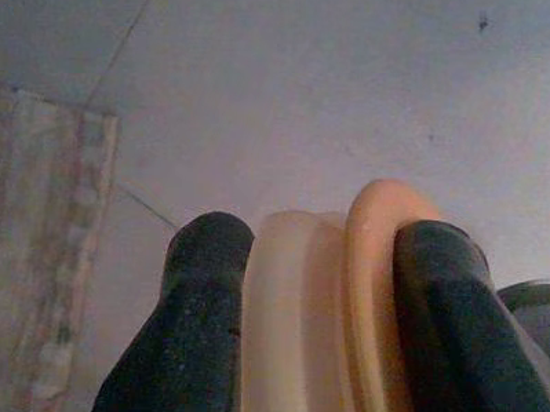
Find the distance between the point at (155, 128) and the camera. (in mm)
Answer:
~683 mm.
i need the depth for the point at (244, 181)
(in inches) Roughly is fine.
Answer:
~26 in.
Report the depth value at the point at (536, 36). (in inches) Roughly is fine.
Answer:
~23 in.
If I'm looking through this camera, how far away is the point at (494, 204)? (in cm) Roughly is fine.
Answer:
~62 cm.
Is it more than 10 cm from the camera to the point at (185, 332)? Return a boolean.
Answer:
False
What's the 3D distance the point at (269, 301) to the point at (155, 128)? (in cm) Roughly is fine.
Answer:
~63 cm.
